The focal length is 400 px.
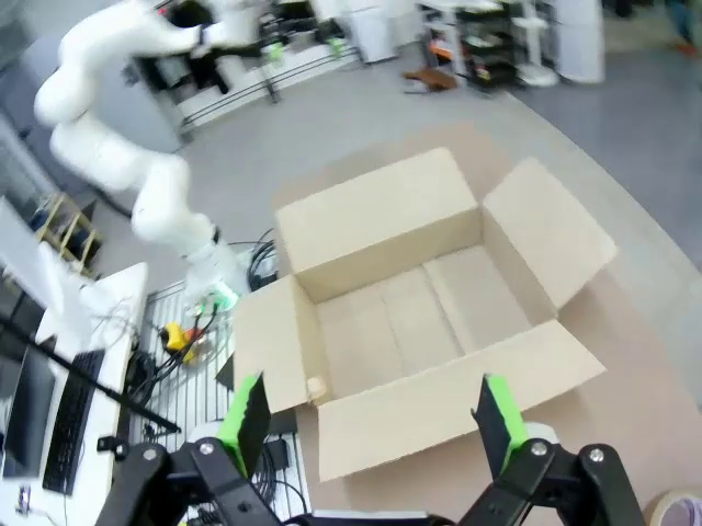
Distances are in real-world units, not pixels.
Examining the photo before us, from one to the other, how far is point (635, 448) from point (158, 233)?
2.999 ft

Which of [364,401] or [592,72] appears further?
[592,72]

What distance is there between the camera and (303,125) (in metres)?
3.14

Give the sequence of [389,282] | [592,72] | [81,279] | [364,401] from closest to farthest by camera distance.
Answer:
[364,401] < [389,282] < [81,279] < [592,72]

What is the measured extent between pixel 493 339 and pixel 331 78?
376.9cm

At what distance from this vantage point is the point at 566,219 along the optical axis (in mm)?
503

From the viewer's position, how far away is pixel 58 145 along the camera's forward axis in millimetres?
599

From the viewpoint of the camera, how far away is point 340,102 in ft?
10.65

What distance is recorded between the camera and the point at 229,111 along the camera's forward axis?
3876 millimetres

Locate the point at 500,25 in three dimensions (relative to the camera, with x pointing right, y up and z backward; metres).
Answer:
(1.172, 1.946, -2.508)

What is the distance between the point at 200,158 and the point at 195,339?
2.93 metres

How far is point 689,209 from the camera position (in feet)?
5.05

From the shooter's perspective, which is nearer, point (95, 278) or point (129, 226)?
point (95, 278)

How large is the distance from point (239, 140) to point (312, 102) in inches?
30.05

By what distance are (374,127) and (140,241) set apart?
6.666 ft

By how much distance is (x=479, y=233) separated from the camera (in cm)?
69.9

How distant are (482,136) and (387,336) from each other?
0.61 metres

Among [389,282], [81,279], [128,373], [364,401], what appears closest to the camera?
[364,401]

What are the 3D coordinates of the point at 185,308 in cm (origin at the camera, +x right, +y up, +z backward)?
(-46.6, -10.1, -103.3)

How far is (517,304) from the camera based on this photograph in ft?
2.02

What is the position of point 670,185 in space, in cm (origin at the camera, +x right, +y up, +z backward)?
(182.4, 49.7, -167.5)

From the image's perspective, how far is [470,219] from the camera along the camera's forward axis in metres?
0.67

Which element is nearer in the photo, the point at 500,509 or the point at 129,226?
the point at 500,509
